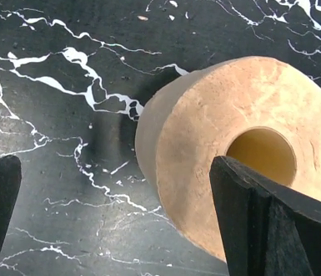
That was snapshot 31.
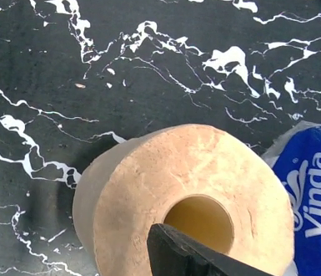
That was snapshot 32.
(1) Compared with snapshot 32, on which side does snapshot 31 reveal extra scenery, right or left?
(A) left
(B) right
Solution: A
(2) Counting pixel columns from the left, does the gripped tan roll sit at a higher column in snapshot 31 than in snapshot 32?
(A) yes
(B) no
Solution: A
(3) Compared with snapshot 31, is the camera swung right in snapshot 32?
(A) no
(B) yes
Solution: B
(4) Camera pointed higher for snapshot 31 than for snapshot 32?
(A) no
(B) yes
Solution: A
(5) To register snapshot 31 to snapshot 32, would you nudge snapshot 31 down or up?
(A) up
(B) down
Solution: B
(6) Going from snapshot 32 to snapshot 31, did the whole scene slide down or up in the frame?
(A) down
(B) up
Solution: B
